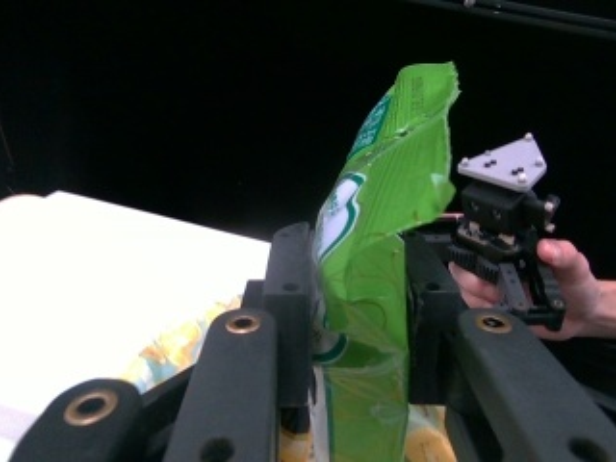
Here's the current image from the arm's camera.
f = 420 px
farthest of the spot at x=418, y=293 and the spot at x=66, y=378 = spot at x=66, y=378
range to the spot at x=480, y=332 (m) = 0.068
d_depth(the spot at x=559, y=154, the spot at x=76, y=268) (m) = 0.701
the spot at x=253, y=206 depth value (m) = 1.323
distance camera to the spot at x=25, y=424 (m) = 0.259
